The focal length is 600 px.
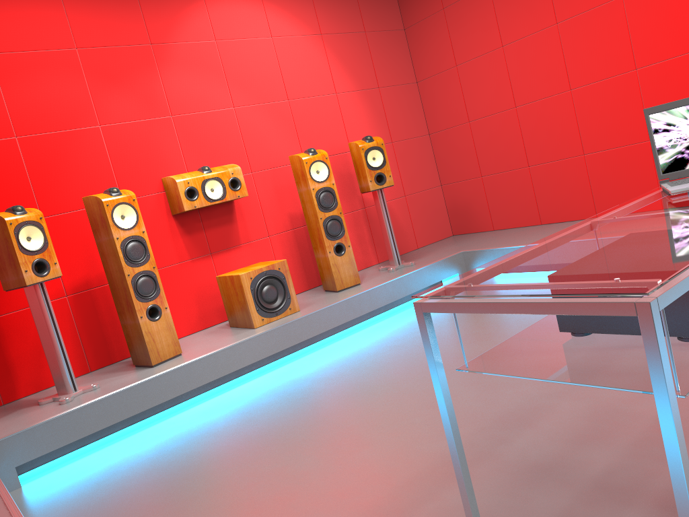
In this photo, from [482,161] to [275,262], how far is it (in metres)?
2.38

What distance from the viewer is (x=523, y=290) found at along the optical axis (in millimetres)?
1177

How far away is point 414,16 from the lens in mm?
5463

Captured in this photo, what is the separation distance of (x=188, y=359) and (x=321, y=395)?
877mm

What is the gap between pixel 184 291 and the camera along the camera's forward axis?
4147mm

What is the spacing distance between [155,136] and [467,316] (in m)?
2.42

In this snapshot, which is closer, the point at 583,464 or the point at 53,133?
the point at 583,464

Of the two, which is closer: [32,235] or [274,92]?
[32,235]

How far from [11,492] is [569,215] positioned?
13.7 ft

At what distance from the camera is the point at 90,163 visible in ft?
12.5

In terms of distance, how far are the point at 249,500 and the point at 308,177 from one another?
8.39 ft

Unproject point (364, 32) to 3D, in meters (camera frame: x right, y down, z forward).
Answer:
(0.18, -2.00, 5.29)

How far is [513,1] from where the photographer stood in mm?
4681

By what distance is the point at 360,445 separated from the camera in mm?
2305

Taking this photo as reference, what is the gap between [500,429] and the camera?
2133 mm

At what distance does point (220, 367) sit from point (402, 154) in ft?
9.42

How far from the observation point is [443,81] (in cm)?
541

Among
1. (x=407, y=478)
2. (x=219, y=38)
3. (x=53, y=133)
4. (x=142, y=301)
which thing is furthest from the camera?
(x=219, y=38)

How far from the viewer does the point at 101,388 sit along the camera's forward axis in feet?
10.6

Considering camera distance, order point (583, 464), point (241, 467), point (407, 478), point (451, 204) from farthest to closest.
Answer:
point (451, 204) > point (241, 467) > point (407, 478) > point (583, 464)

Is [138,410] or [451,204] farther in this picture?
[451,204]

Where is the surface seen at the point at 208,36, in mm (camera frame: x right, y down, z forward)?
(-995, -1632, 4378)

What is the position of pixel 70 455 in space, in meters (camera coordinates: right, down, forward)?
(-1.41, 1.01, 3.06)
